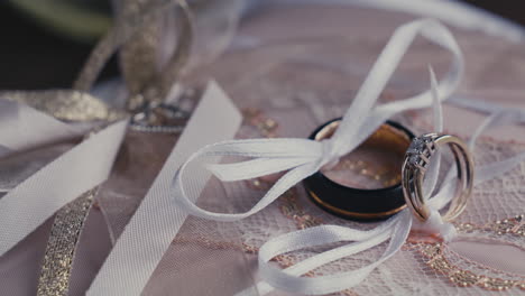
Prompt: Does the black and gold ring @ (361, 196) measure wider than 1 centimeter across?
Response: yes

Prompt: How wide is the gold wedding ring @ (421, 166), so I know how far to open the claw in cm? Answer in a sentence.
Response: The real-world width of the gold wedding ring @ (421, 166) is close to 1.7 centimeters.

Prompt: How long is the white ribbon loop @ (342, 136) please in cm? Answer in a sentence.
Response: The real-world length of the white ribbon loop @ (342, 136) comes to approximately 6.7 centimeters.

